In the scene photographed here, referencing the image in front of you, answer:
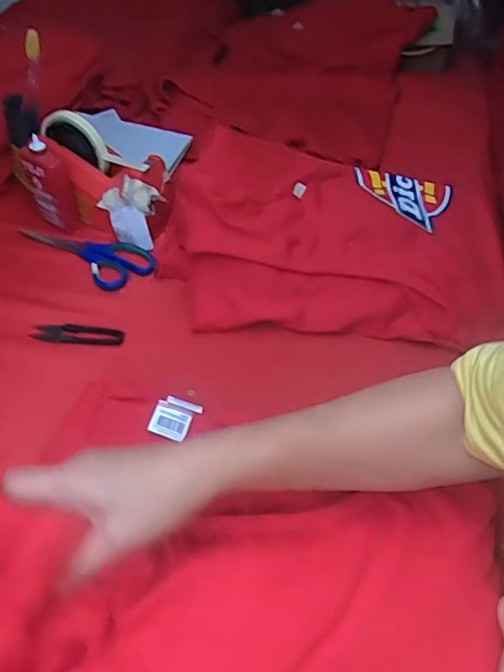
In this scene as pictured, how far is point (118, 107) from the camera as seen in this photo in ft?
2.846

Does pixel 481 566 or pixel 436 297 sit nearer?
pixel 481 566

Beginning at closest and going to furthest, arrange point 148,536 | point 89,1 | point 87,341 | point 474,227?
point 148,536
point 87,341
point 474,227
point 89,1

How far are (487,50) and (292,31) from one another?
35.3cm

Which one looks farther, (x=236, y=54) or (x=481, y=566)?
(x=236, y=54)

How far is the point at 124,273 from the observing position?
2.070ft

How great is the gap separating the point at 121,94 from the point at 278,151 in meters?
0.354

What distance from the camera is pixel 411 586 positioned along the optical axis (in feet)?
1.168

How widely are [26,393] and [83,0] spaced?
107.5 centimetres

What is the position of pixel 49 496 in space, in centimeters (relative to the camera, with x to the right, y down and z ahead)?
(-11.8, 9.4, 31.2)

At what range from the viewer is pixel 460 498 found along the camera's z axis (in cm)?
40.8

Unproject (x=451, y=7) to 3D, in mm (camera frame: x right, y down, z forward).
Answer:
(354, -584, 948)

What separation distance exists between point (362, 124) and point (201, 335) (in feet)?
1.959

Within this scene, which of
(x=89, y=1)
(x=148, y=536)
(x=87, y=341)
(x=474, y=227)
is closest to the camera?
(x=148, y=536)

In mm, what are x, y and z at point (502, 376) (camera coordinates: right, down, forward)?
(147, 24, 313)

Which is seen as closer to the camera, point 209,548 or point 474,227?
point 209,548

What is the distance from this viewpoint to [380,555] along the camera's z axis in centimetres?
36.9

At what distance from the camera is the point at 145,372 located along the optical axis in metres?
0.556

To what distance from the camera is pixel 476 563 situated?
0.374 meters

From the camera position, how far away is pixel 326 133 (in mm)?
968

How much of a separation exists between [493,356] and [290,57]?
871mm

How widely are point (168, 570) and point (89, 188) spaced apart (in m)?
0.472

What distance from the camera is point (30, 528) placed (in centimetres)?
29.8
